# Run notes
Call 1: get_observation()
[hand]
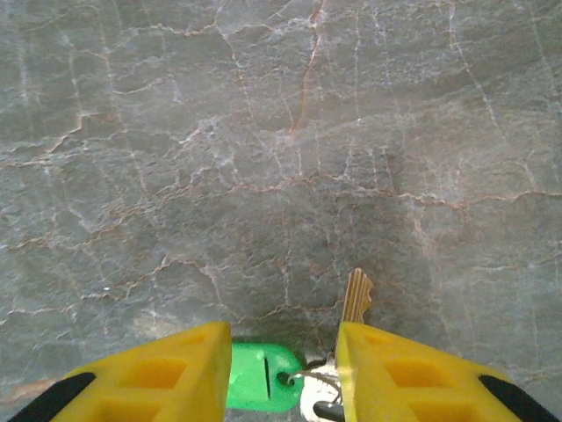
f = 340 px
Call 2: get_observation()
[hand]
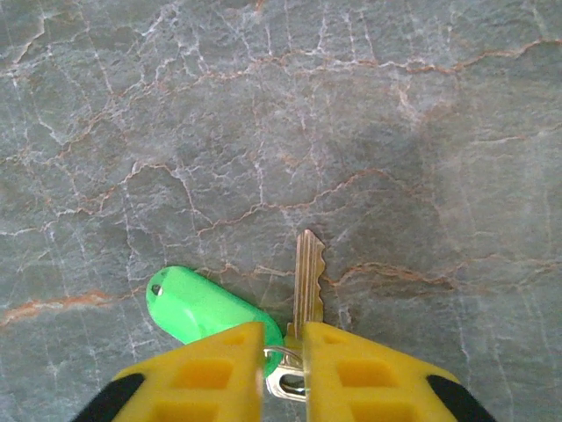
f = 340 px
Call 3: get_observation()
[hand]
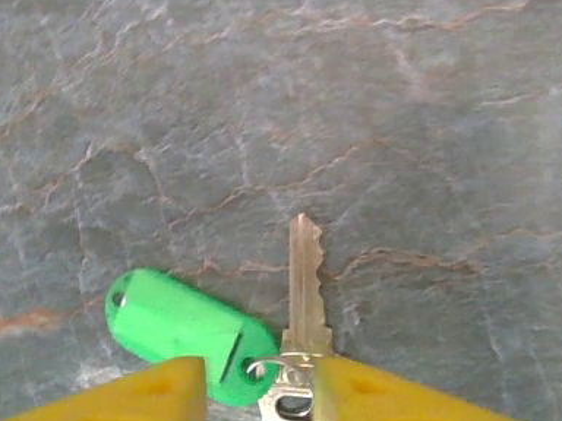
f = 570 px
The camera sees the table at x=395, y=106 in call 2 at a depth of 8.8 centimeters.
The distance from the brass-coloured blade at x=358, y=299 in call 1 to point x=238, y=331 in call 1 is 4.1 centimeters.
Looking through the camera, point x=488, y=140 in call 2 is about 8.3 centimeters away.
